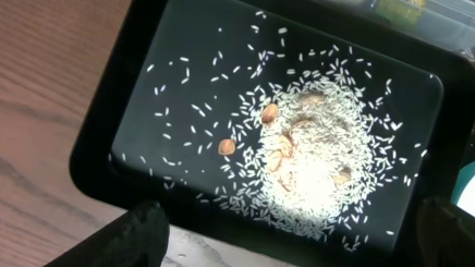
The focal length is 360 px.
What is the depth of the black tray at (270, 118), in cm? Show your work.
True span ≈ 27.2 cm
Opposite edges: (108, 65), (454, 180)
Apparent span = √((454 − 108)² + (180 − 65)²) = 365 px
Depth = focal length × true span ÷ apparent span = 360 × 27.2 ÷ 365 = 26.8 cm
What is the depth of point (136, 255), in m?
0.079
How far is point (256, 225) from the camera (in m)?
0.287
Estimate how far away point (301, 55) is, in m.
0.298
